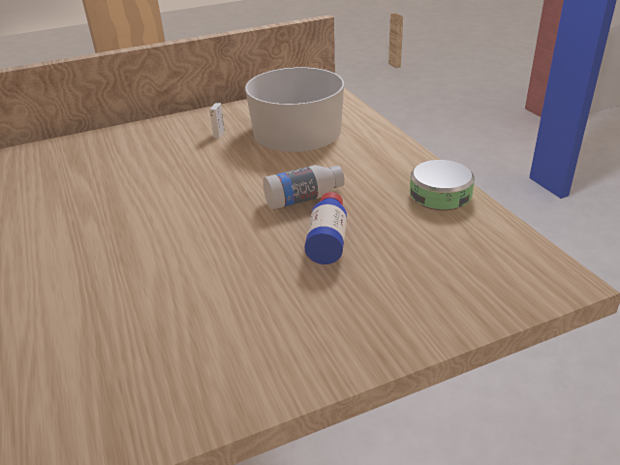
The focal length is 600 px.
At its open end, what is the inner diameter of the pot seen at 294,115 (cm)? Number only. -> 15
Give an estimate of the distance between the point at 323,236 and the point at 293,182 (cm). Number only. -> 13
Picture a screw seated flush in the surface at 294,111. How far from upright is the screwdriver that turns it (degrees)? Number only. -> 87
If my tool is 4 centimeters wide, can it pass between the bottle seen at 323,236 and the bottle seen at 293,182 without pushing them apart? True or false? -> False.
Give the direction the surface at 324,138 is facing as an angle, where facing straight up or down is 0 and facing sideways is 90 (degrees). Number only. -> 85
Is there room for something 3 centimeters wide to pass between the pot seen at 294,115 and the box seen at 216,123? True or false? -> True.
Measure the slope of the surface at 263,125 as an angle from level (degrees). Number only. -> 86
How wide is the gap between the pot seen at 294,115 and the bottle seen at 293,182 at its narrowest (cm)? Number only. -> 11
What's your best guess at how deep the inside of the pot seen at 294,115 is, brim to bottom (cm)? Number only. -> 8
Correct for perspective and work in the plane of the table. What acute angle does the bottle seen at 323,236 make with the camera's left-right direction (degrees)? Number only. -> 83
